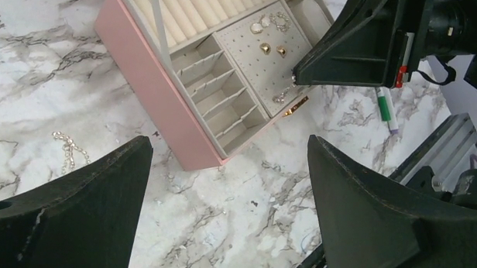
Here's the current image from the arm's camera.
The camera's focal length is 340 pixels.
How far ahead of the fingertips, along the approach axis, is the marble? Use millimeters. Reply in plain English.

Along the gripper's pointing direction, the marble lies ahead of the fingertips by 116 mm.

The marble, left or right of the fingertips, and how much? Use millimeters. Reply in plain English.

The off-center distance of the marble from the gripper centerline is 184 mm left.

